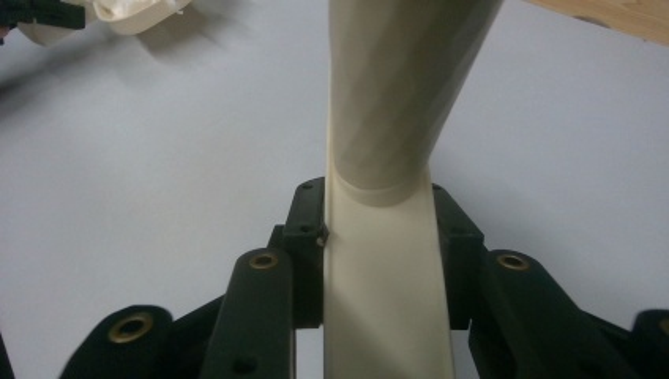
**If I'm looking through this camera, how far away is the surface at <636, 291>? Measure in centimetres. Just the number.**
18.9

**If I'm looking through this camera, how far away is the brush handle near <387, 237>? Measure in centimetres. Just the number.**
8.2

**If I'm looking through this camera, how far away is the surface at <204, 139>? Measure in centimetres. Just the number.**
29.8

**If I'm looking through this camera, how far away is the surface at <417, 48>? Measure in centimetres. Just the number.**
4.8

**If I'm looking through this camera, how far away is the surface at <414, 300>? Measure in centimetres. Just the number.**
7.3

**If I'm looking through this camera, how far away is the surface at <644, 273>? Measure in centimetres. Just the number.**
19.3

